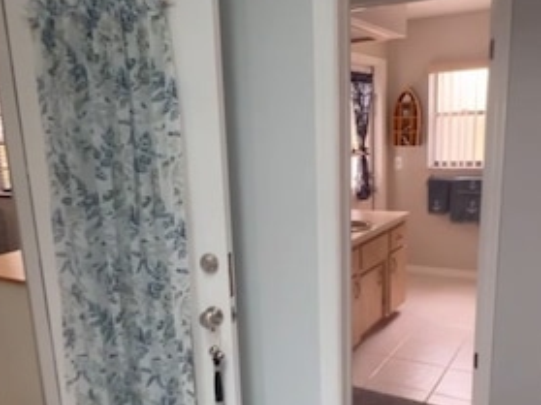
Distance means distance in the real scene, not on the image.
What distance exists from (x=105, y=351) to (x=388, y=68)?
4152 millimetres

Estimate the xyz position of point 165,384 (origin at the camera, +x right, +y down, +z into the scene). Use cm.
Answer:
(-36, 63, 188)

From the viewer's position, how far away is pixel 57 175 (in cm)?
194

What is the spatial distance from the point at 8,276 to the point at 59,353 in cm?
45

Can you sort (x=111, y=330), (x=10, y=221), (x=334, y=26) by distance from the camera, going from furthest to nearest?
1. (x=10, y=221)
2. (x=111, y=330)
3. (x=334, y=26)

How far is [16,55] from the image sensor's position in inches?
78.3

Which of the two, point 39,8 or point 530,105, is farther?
point 530,105

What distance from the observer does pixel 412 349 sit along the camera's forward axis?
3563 mm

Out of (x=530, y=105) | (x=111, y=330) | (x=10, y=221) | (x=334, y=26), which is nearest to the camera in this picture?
(x=334, y=26)

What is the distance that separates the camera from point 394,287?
4.09 m

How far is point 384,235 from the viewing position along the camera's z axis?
376cm

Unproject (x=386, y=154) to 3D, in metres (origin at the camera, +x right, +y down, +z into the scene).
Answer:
(1.11, -0.44, 5.40)

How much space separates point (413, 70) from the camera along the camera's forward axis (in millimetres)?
5232

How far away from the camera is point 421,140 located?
5.25 metres

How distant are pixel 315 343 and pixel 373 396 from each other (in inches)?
53.2

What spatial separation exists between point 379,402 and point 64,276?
5.84ft

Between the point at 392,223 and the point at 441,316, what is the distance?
2.96 feet

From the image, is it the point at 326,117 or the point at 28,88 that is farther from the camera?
the point at 28,88

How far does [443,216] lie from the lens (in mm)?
5220

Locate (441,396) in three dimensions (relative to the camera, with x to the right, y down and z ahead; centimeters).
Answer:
(93, 105, 293)

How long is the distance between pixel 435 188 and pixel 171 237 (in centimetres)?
384

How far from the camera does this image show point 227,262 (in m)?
1.76

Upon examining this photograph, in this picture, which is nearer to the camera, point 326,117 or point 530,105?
point 326,117
